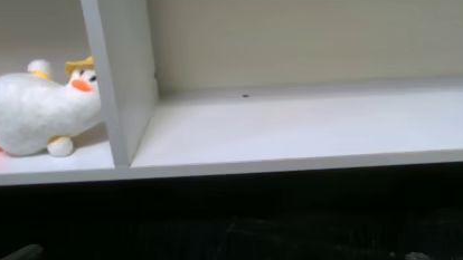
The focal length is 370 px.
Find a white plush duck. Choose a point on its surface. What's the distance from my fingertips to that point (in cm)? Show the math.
Where the fingertips would meet: pixel (225, 255), depth ~ 9.9 cm
White plush duck: pixel (38, 112), depth ~ 31.4 cm
Ahead = object depth - fingertip depth = 31.4 - 9.9 = 21.5 cm
Right of the fingertips ~ -16.0 cm
Down from the fingertips ~ -5.7 cm
Distance = sqrt(ahead**2 + right**2 + down**2) = sqrt(21.5**2 + (-16.0)**2 + (-5.7)**2) = 27.4 cm
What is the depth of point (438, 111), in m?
0.378
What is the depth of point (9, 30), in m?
0.408
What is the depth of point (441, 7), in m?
0.425
